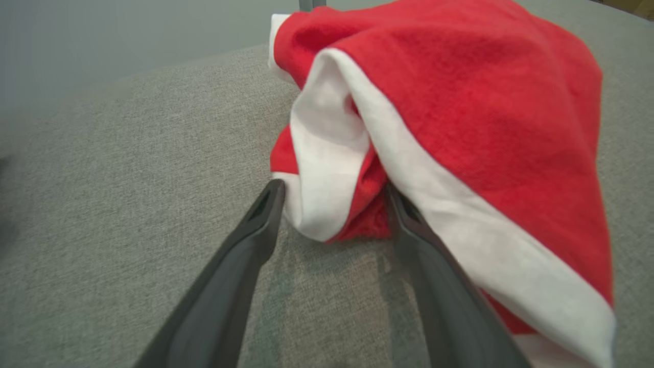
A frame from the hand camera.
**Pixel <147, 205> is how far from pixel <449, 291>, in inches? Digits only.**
6.1

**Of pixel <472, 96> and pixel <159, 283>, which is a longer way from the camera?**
pixel <159, 283>

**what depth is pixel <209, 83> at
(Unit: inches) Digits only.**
8.6

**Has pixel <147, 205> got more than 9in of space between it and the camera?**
Nope.

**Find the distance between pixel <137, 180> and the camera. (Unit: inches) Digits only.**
6.0

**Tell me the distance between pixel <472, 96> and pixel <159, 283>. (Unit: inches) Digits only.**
6.0

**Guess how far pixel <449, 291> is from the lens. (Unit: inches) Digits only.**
2.4

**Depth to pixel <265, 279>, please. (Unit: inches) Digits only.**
4.5

